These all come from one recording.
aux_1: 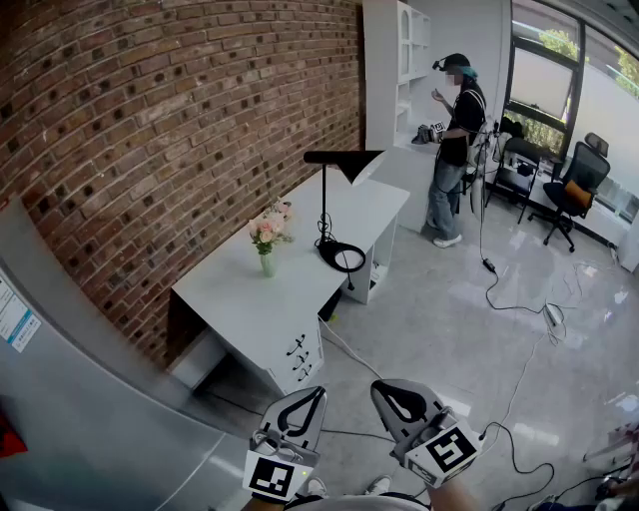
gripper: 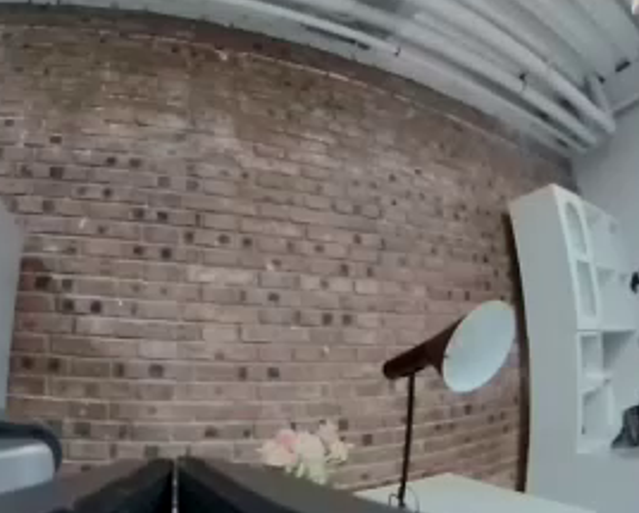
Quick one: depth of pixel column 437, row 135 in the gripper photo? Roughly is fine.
Pixel column 437, row 135 in the gripper photo has a depth from the camera of 1.9 m.
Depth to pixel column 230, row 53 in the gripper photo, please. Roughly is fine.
Pixel column 230, row 53 in the gripper photo lies at roughly 1.4 m from the camera.
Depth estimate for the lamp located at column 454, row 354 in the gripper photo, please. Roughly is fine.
Looking through the camera, the lamp located at column 454, row 354 in the gripper photo is about 0.6 m away.
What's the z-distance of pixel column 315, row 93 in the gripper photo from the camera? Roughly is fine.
Seen from the camera, pixel column 315, row 93 in the gripper photo lies at a depth of 1.5 m.
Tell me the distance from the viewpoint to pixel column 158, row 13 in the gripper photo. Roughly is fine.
The range from the camera to pixel column 158, row 13 in the gripper photo is 1.2 m.
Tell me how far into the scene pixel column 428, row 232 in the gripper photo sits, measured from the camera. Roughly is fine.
The camera is separated from pixel column 428, row 232 in the gripper photo by 1.6 m.
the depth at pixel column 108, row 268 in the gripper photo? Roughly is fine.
The estimated depth of pixel column 108, row 268 in the gripper photo from the camera is 0.9 m.
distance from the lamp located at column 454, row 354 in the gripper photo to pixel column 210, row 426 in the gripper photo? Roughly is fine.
The vector from the lamp located at column 454, row 354 in the gripper photo to pixel column 210, row 426 in the gripper photo has a length of 0.7 m.
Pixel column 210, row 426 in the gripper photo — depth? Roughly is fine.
Pixel column 210, row 426 in the gripper photo has a depth from the camera of 0.9 m.
